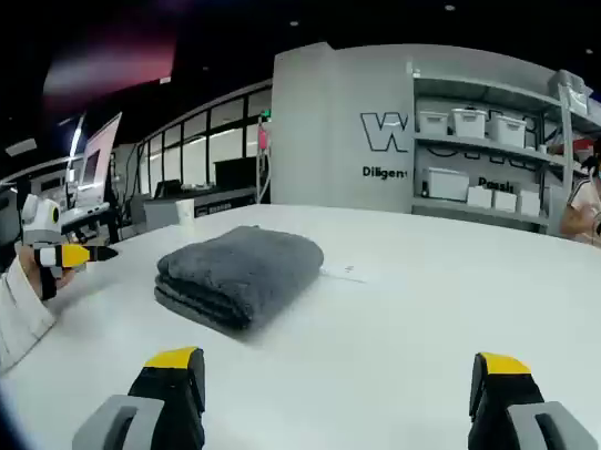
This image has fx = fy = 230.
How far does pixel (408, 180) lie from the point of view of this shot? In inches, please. 69.1
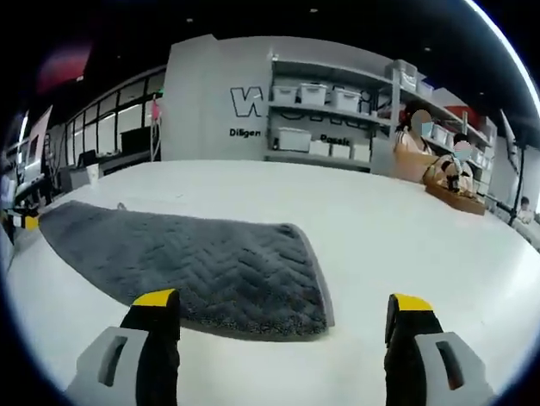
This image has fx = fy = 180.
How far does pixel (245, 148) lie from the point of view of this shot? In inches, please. 101.7
